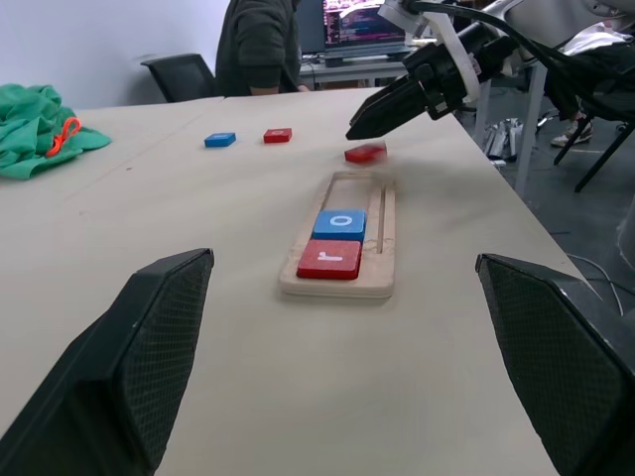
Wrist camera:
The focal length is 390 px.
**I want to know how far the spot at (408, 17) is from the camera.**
12.0 in.

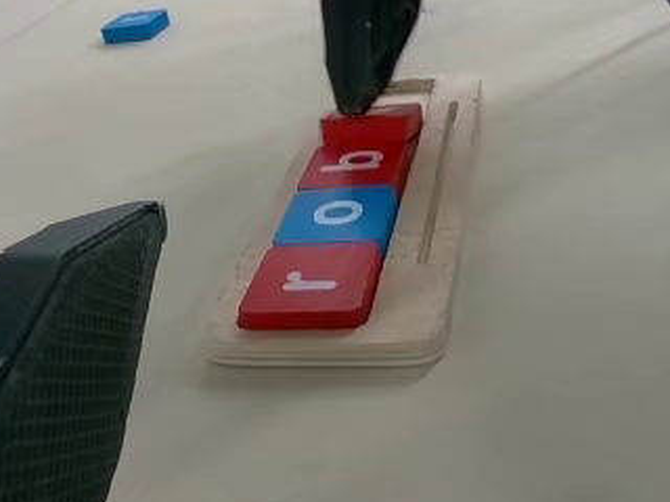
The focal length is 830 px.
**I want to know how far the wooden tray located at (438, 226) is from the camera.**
8.8 in.

